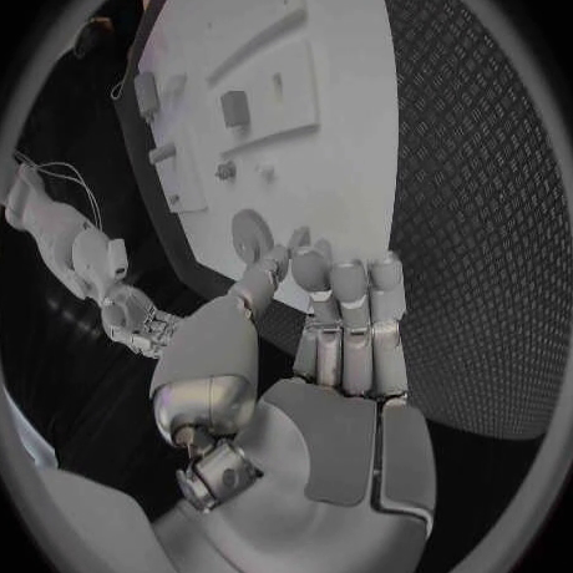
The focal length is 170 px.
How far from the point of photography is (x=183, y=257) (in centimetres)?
41.6

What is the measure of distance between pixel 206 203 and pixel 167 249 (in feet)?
1.269

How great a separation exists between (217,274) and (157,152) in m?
0.214

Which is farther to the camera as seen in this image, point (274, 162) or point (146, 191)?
point (146, 191)

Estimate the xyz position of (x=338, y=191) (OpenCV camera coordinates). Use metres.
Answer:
(0.039, -0.057, 0.117)

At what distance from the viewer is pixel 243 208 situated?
7.30 inches

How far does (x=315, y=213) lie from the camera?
0.138 metres

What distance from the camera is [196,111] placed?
14.1cm

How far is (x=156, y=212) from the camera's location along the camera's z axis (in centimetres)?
39.4

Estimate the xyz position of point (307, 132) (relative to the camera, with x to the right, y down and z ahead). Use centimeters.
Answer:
(1.5, -9.0, 10.5)

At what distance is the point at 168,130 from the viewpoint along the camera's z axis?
7.17 inches

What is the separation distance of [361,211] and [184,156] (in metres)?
0.222

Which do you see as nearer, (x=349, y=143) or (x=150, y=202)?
(x=349, y=143)

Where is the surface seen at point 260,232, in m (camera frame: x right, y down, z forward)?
(-0.026, -0.045, 0.172)

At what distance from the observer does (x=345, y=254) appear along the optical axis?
5.61 inches

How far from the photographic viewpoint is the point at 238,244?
0.651 feet

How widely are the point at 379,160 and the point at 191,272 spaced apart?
473 millimetres

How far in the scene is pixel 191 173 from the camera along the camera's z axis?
19.0 centimetres

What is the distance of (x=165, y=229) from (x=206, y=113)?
38.6 cm

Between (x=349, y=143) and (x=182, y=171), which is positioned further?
(x=182, y=171)

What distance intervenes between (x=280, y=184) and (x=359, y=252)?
0.272 feet

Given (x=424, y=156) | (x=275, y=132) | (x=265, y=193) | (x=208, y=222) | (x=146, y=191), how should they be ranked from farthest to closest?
1. (x=146, y=191)
2. (x=208, y=222)
3. (x=265, y=193)
4. (x=275, y=132)
5. (x=424, y=156)

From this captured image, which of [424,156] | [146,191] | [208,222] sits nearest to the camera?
[424,156]
